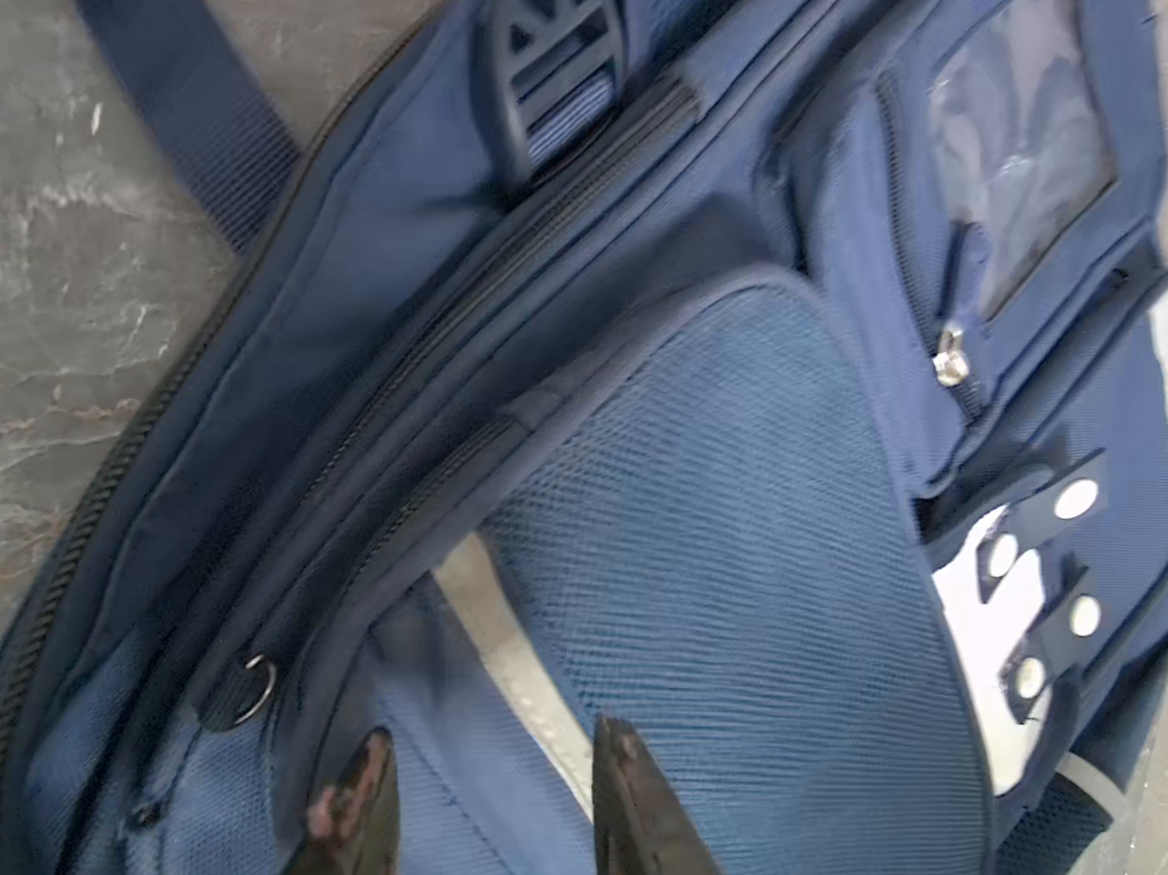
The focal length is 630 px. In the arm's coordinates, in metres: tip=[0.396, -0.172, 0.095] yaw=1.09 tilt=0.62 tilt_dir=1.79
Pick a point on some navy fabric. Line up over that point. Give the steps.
Navy fabric: pixel (721, 512)
Going straight down, the gripper lands at: (444, 719)
Offset right in the image ~ 0.059 m
Offset up in the image ~ 0.030 m
Image right, in the arm's axes = (cos(yaw), sin(yaw)) = (cos(1.09), sin(1.09)) = (0.462, 0.887)
Image up, in the arm's axes = (-sin(yaw), cos(yaw)) = (-0.887, 0.462)
Move = offset right * image right + offset up * image up = 0.059 * (0.462, 0.887) + 0.030 * (-0.887, 0.462) = (0.001, 0.066) m
Target = tip + move = (0.396, -0.172) + (0.001, 0.066) = (0.397, -0.106) m
Length of the move = sqrt(0.001**2 + 0.066**2) = 0.066 m
Lined up before moving (within 0.02 m)? 0.066 >= 0.02, so no
